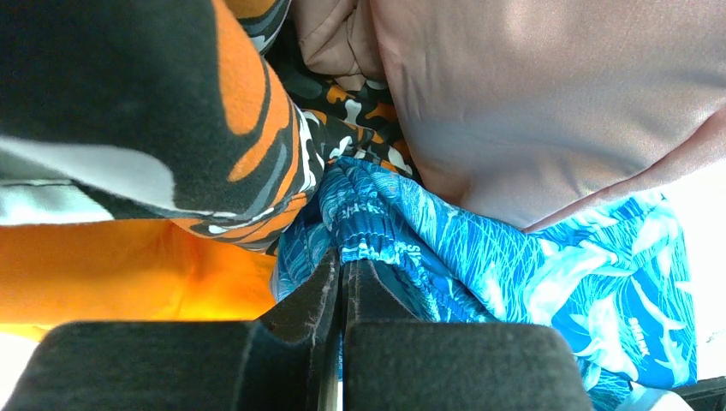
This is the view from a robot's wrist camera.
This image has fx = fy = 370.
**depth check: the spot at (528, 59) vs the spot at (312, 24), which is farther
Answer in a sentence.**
The farther one is the spot at (312, 24).

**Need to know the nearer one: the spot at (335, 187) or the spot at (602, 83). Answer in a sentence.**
The spot at (602, 83) sits closer.

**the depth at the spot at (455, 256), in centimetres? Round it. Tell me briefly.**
Roughly 20cm from the viewpoint.

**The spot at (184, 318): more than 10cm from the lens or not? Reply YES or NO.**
YES

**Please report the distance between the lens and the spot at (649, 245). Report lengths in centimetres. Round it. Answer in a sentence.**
Its depth is about 27cm.

